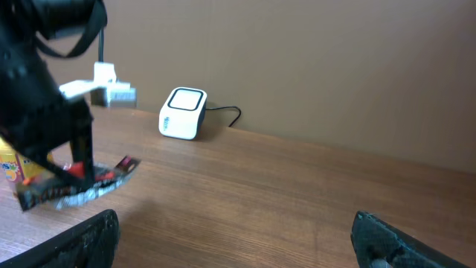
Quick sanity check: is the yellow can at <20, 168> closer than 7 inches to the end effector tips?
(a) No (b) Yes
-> a
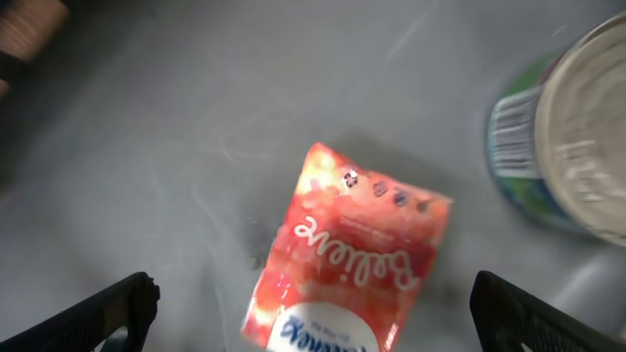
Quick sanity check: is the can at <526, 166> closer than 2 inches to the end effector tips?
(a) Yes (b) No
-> b
